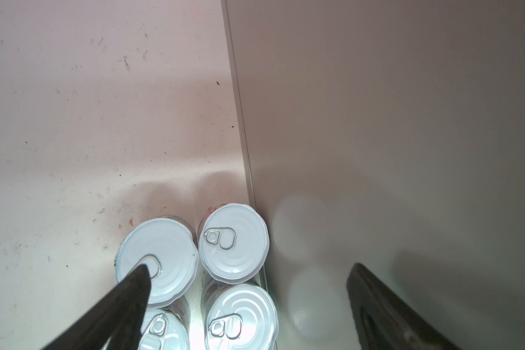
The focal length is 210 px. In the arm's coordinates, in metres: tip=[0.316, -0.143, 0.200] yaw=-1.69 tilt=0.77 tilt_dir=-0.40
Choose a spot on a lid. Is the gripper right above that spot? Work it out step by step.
Lid: pixel (234, 237)
Where the gripper would land: (213, 247)
Gap right in the picture ≈ 0.022 m
Gap up in the picture ≈ 0.008 m
Picture right, in the arm's axes = (cos(yaw), sin(yaw)) = (cos(-1.69), sin(-1.69)) = (-0.119, -0.993)
Picture up, in the arm's axes = (-sin(yaw), cos(yaw)) = (0.993, -0.119)
Move = gap right × picture right + gap up × picture up = 0.022 × (-0.119, -0.993) + 0.008 × (0.993, -0.119) = (0.005, -0.023) m
Goal = tip + move = (0.316, -0.143) + (0.005, -0.023) = (0.321, -0.166) m
Length of the move = √(0.005² + (-0.023)²) = 0.024 m
Lined up (within 0.02 m)? 0.024 ≥ 0.02, so no
